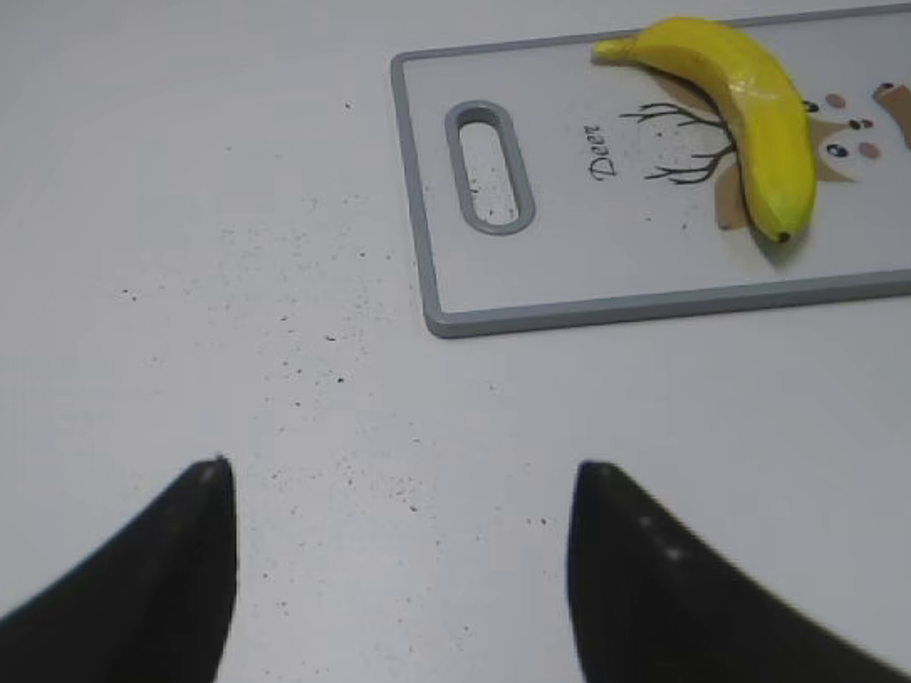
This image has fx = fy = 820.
> From the fingertips, how far forward (along the gripper axis) is the board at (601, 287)?
Options: 0.43m | 0.28m | 0.64m | 0.19m
0.28m
> By how much, and which way, is the board off to the side of the gripper?
Options: right by 0.10m | left by 0.10m
right by 0.10m
